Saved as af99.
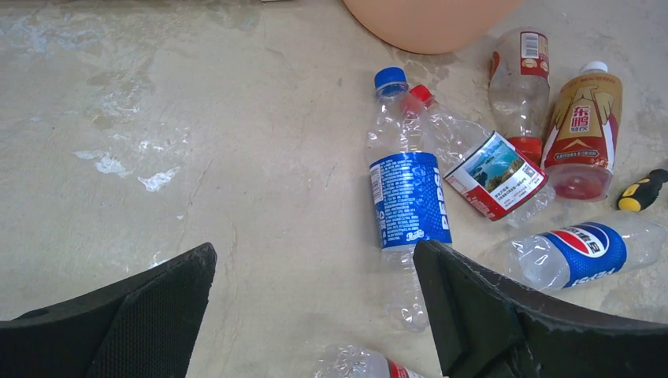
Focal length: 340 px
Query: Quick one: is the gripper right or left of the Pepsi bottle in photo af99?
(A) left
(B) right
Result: A
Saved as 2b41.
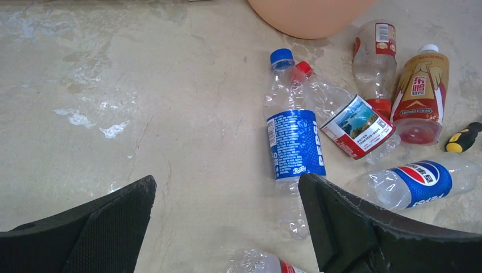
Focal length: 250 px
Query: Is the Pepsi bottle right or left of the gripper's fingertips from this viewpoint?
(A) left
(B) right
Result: B
